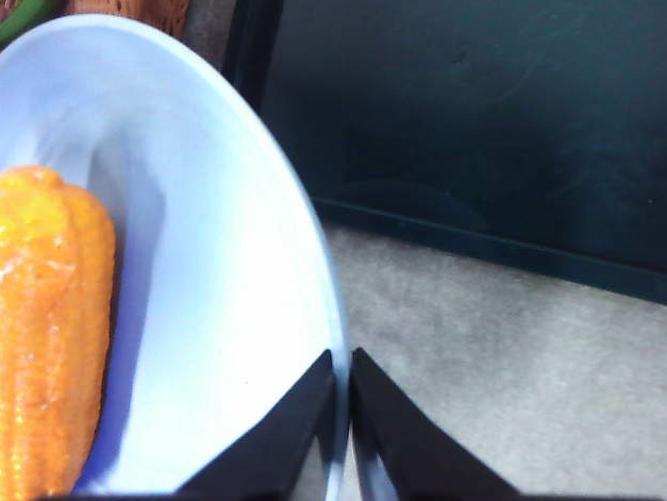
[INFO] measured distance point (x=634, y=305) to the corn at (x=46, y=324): 199 millimetres
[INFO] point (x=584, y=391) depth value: 180 millimetres
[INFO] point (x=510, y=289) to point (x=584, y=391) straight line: 46 millimetres
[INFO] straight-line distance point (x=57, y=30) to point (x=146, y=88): 28 millimetres
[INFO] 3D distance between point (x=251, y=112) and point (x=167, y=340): 89 millimetres
